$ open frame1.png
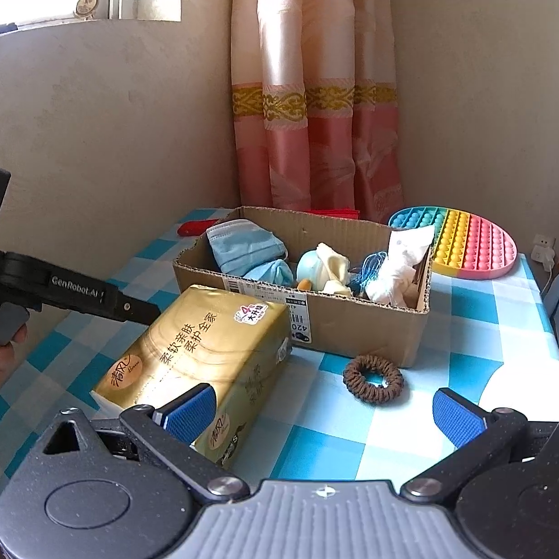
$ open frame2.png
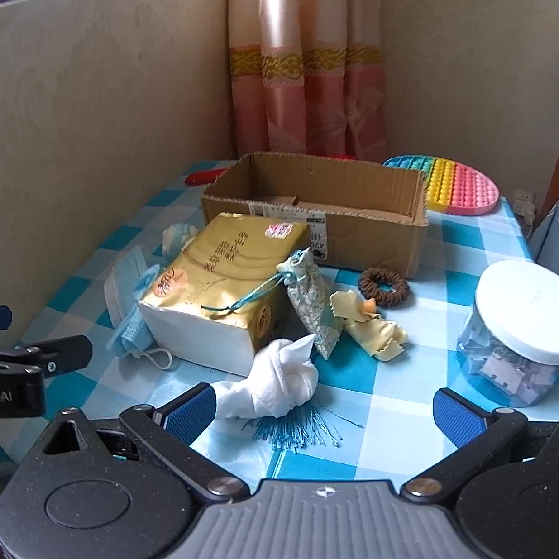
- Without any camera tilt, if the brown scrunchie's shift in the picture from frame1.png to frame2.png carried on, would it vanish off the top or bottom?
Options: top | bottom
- top
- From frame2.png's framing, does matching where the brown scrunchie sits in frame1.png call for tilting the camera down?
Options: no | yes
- no
